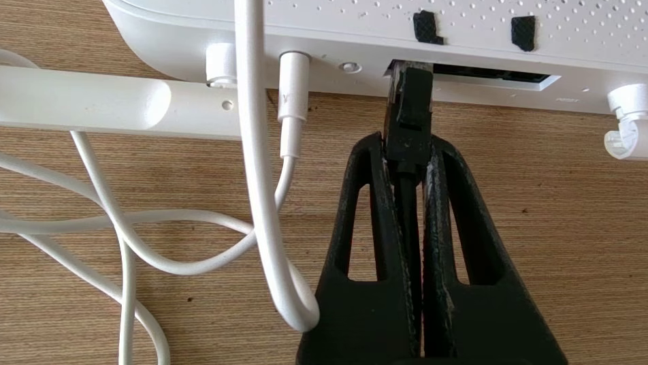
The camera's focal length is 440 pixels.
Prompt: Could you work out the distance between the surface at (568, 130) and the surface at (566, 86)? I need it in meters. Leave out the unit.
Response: 0.030

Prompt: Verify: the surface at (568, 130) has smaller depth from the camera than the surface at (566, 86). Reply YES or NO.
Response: NO

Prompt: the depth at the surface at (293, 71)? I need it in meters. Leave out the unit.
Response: 0.129

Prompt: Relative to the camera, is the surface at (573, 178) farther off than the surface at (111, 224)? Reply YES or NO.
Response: YES

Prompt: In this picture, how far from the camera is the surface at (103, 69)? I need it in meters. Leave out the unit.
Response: 0.150

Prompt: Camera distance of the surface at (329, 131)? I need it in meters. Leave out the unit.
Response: 0.153

